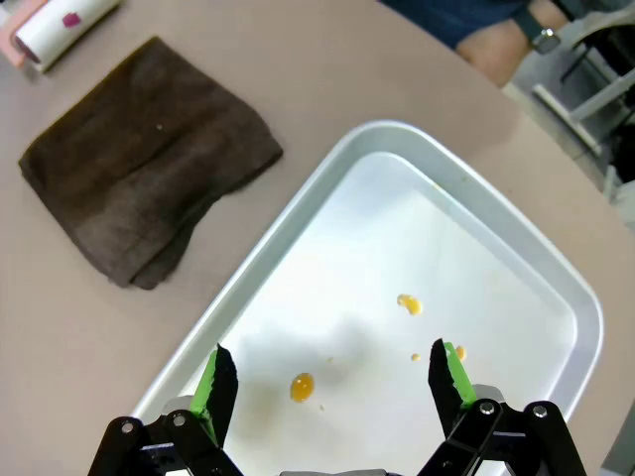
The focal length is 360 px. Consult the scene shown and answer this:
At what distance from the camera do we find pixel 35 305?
8.74 inches

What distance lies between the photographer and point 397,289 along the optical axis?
0.261 m

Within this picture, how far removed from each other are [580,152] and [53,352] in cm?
177.4

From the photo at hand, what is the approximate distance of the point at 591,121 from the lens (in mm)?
1294

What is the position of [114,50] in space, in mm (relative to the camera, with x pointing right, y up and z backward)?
(-190, 183, -266)

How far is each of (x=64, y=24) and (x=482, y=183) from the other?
38.8 centimetres

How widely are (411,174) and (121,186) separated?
220mm

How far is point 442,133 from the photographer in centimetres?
29.1

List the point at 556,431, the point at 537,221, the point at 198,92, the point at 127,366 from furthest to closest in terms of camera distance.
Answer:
the point at 537,221 → the point at 198,92 → the point at 127,366 → the point at 556,431

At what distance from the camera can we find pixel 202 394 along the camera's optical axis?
0.106 metres

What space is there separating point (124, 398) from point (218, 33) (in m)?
0.313

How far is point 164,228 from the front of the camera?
232 mm

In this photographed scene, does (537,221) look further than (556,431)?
Yes

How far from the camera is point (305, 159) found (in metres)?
0.270

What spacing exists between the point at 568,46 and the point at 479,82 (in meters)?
1.822

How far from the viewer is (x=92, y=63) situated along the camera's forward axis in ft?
0.856

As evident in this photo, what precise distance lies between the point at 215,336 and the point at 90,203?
0.135 m

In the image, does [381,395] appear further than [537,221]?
No

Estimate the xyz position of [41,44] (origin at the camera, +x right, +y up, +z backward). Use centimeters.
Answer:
(-24.4, 17.8, -21.4)

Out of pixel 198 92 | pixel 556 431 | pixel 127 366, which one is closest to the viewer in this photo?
pixel 556 431

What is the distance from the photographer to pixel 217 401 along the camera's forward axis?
0.357ft

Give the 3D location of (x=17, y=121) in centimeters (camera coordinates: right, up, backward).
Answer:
(-28.4, 11.8, -24.2)

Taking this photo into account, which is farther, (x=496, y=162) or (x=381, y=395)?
(x=496, y=162)
